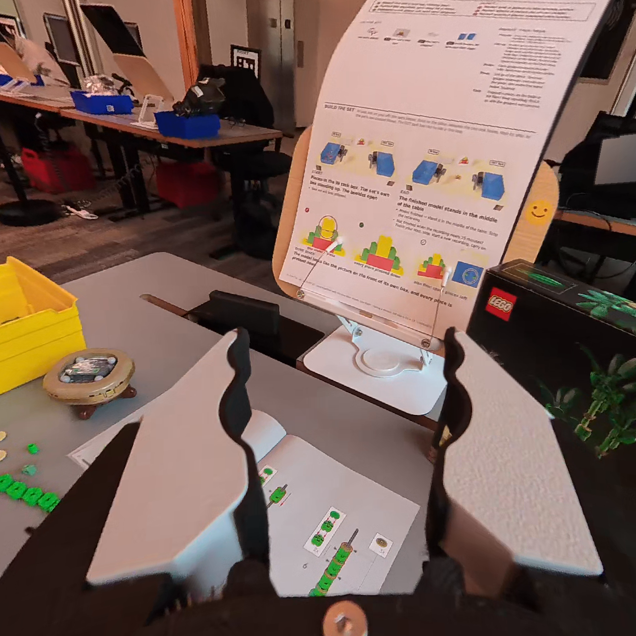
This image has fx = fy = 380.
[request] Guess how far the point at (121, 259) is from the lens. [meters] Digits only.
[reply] 2.646
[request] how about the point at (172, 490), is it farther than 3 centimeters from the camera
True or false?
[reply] True
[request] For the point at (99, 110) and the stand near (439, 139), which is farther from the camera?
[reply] point at (99, 110)
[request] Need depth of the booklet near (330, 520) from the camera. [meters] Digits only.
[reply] 0.399
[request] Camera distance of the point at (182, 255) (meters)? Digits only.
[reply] 2.736
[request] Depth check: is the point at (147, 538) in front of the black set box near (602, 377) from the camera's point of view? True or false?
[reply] True
